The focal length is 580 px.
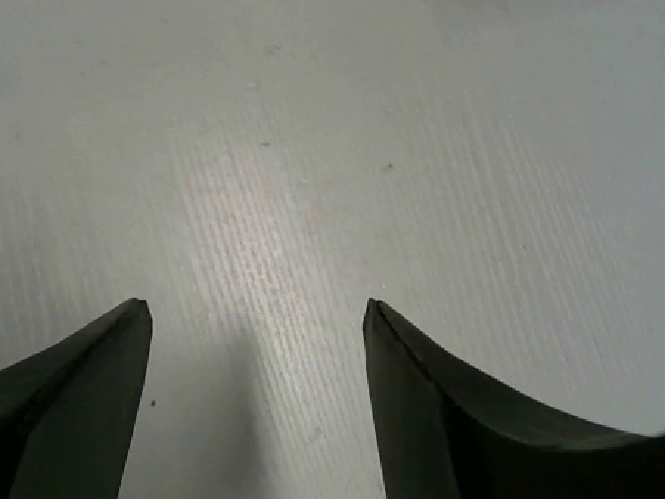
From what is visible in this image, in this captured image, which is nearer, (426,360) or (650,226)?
(426,360)

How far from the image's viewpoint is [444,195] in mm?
255

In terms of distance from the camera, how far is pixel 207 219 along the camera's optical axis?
22.2 centimetres

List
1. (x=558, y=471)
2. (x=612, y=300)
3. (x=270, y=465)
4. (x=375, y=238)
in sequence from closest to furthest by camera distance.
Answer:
(x=558, y=471), (x=270, y=465), (x=375, y=238), (x=612, y=300)

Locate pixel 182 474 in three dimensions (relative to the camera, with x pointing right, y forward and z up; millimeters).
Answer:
(-54, 204, -82)

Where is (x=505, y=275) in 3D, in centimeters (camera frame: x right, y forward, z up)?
(7.4, 25.7, -1.1)

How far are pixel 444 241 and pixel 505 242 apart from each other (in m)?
0.03

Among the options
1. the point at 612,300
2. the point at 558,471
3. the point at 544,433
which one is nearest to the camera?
the point at 558,471

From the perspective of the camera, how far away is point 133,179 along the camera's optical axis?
216 mm

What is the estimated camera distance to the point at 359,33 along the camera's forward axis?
25.5cm

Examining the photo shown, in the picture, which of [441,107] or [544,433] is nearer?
[544,433]

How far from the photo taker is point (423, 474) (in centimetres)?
9.4

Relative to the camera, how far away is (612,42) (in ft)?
0.97

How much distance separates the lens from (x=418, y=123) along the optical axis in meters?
0.26

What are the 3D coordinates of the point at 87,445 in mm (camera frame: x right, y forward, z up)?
(-44, 100, -35)

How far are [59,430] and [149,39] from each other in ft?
0.60

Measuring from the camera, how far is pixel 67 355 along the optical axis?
0.10 meters

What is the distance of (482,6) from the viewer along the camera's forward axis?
10.88 inches

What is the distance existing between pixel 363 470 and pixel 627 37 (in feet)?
0.80

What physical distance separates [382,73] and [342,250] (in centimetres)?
8.1

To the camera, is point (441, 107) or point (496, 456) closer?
point (496, 456)

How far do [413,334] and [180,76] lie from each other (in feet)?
0.52

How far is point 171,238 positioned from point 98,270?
0.097 ft
